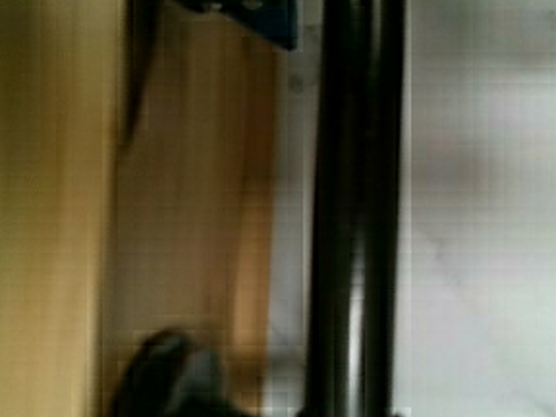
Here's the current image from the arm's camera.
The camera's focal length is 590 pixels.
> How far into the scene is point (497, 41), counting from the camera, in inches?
Point (497, 41) has a depth from the camera of 8.7 inches.
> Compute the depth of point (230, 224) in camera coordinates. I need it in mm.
The camera is separated from point (230, 224) by 192 millimeters.
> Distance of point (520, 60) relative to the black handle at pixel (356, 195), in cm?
The straight-line distance between the black handle at pixel (356, 195) and point (520, 60) is 12.1 centimeters.
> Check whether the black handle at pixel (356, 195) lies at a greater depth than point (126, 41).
Yep.
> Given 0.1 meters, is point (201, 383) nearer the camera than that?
Nope.
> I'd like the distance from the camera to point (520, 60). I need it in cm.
The range from the camera to point (520, 60) is 21.7 centimeters.
